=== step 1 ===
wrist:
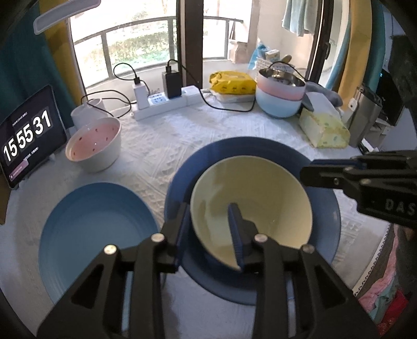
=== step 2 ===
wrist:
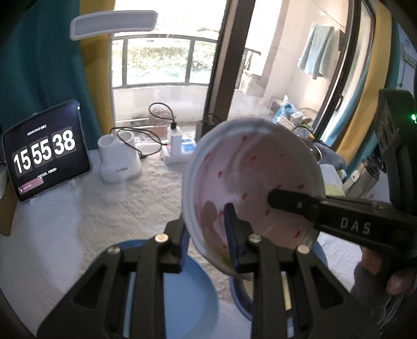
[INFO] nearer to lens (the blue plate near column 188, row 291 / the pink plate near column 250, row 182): pink plate
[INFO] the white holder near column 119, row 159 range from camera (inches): 12.8
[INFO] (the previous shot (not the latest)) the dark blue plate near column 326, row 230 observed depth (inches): 4.4
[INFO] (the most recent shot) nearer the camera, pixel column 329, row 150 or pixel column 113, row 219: pixel column 113, row 219
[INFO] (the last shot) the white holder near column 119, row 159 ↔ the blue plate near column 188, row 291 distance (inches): 11.8
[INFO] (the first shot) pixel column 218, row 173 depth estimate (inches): 6.3
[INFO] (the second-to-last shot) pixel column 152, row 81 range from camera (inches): 60.5
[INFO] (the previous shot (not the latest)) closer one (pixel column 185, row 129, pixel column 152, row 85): pixel column 185, row 129
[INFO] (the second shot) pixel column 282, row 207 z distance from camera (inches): 5.0
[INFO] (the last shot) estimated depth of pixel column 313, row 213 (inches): 3.3
